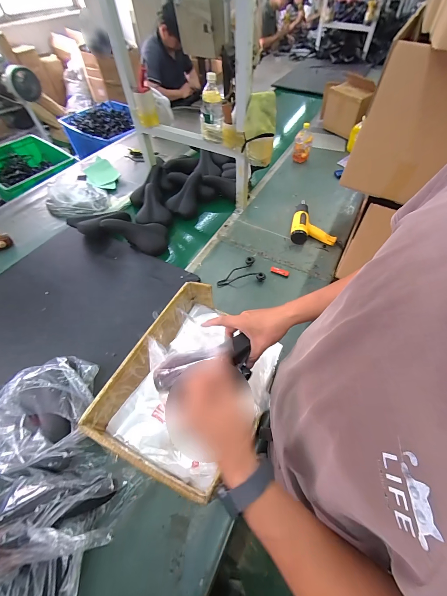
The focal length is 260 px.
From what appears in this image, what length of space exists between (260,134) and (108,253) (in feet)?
2.521

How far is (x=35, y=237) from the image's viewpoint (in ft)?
3.969

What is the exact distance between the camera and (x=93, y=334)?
894 millimetres

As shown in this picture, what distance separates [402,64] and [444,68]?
8.5cm

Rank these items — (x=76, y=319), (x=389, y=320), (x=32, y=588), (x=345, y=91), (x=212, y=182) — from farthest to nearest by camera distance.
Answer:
(x=345, y=91) → (x=212, y=182) → (x=76, y=319) → (x=32, y=588) → (x=389, y=320)

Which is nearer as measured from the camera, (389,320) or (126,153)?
(389,320)

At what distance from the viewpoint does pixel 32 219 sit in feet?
4.169

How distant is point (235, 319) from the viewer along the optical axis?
530 mm

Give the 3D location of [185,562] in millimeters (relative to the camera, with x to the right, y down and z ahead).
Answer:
(-77, 561, 628)

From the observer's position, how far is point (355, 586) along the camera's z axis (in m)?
0.273

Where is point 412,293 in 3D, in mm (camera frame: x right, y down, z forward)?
(158, -5, 205)

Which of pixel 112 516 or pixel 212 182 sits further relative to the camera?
pixel 212 182

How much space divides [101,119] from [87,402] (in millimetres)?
2311

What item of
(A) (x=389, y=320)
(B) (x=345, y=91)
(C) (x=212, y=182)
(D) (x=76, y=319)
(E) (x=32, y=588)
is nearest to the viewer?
(A) (x=389, y=320)

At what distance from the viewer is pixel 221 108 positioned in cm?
94.4

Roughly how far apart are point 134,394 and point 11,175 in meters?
1.869

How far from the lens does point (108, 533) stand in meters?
0.511

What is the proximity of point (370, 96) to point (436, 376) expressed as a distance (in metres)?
1.944

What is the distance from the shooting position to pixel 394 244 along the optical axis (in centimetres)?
25.6

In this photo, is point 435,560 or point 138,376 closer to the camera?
point 435,560

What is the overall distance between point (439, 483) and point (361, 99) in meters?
2.010

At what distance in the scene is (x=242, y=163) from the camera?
101.8 centimetres

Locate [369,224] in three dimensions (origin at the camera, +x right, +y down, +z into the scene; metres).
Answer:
(0.461, -0.237, 0.761)
